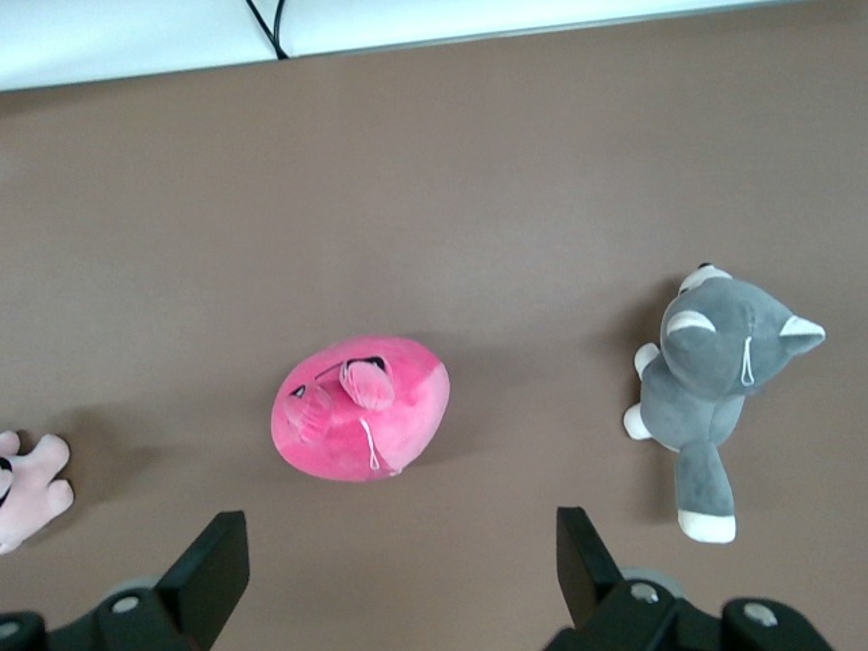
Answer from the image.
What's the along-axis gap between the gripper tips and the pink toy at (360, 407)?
306 mm.
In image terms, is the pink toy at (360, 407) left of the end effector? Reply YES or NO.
YES.
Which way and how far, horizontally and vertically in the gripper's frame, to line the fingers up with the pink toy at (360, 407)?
Left by 56 mm and down by 48 mm.
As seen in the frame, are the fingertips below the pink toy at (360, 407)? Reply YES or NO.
YES.
